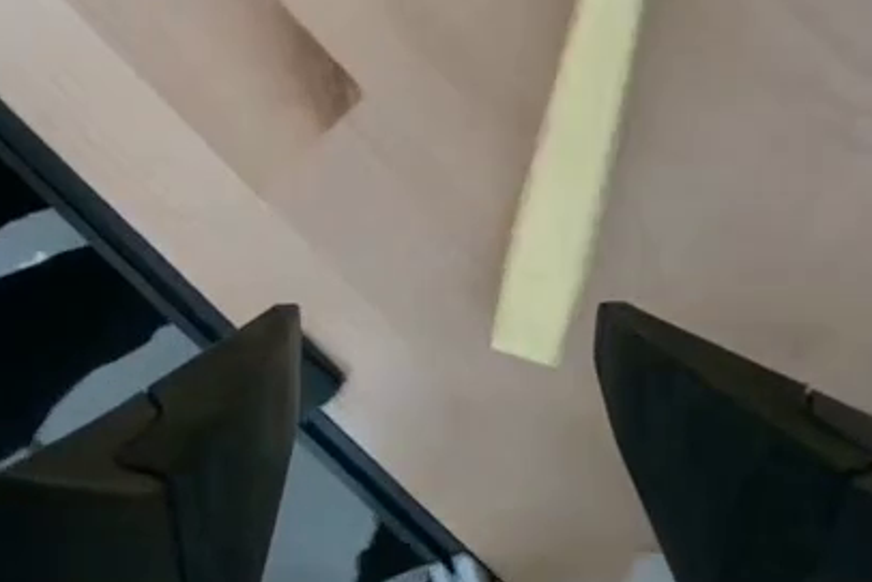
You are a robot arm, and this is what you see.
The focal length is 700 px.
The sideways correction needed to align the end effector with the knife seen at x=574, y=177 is 3 cm to the right.
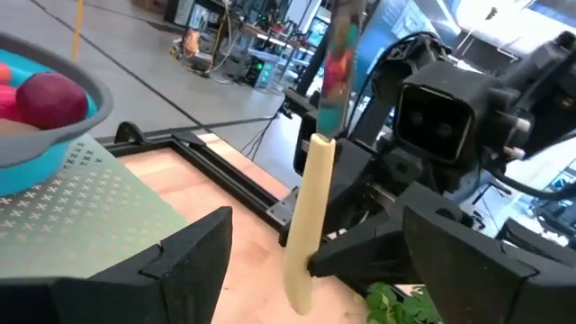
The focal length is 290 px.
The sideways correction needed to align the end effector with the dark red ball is 20 cm to the left.
